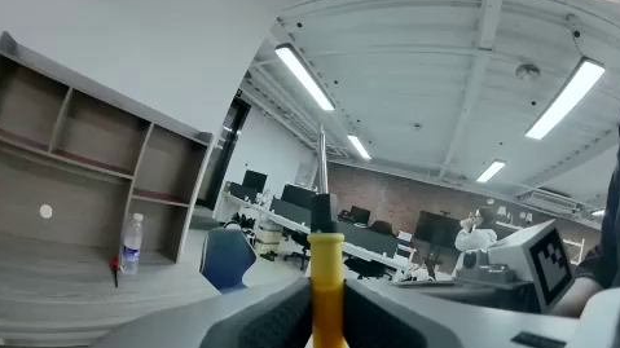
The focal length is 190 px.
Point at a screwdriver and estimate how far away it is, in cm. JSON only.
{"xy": [324, 238], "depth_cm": 10.8}
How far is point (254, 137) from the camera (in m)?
4.054
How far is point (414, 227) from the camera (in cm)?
431.2
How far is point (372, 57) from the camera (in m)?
1.936
